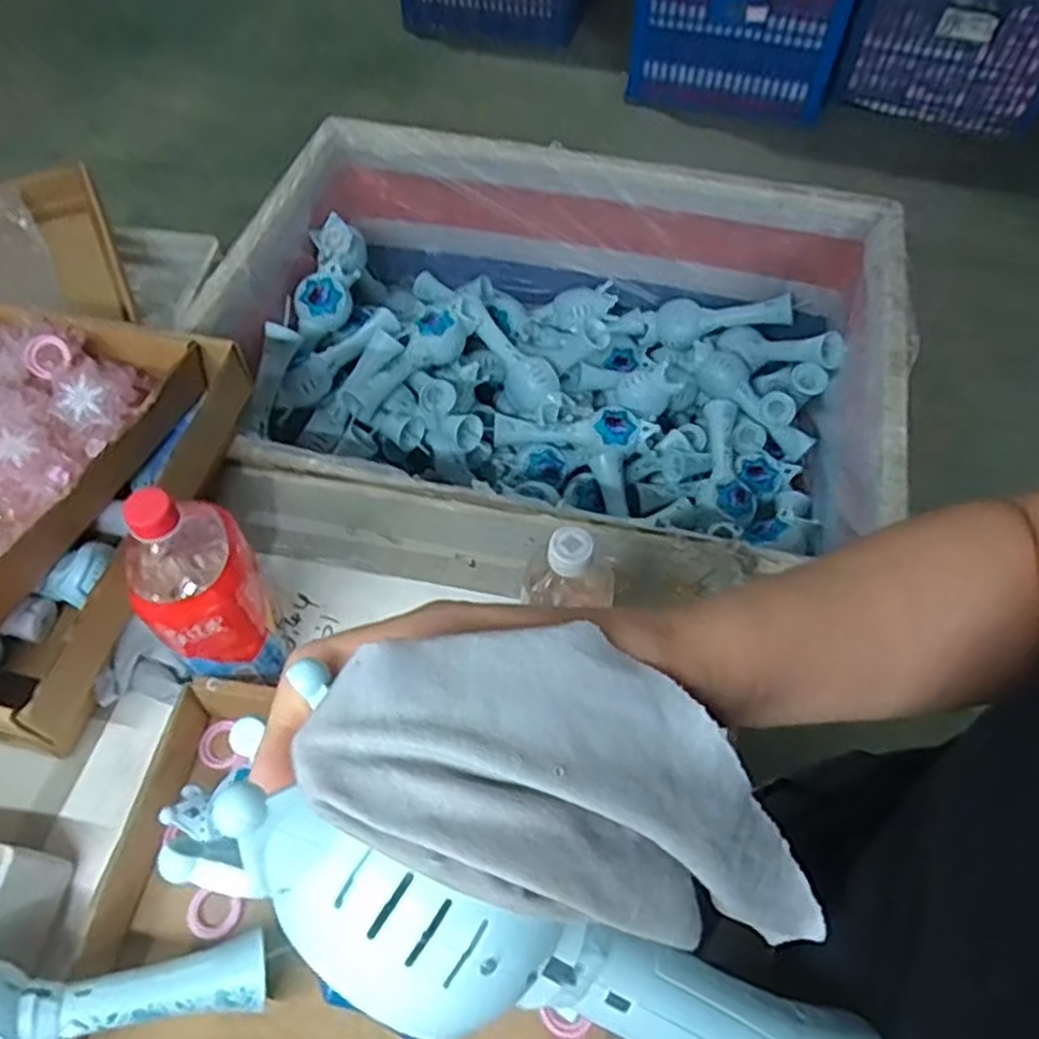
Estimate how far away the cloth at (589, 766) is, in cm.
20.9
